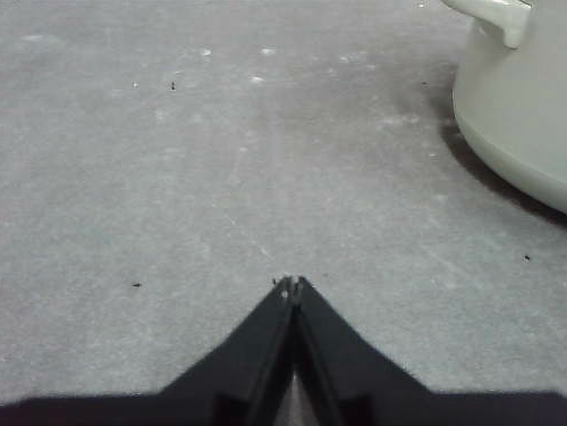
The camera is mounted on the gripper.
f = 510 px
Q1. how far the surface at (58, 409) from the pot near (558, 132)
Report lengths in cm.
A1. 29.7 centimetres

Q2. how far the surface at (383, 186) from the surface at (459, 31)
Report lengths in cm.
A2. 34.7 centimetres

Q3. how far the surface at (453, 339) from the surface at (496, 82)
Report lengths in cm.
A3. 16.3 centimetres

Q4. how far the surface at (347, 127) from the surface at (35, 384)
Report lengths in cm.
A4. 28.3 centimetres

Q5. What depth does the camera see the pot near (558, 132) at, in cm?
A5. 28.5 centimetres

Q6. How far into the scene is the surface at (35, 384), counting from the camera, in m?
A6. 0.232 metres

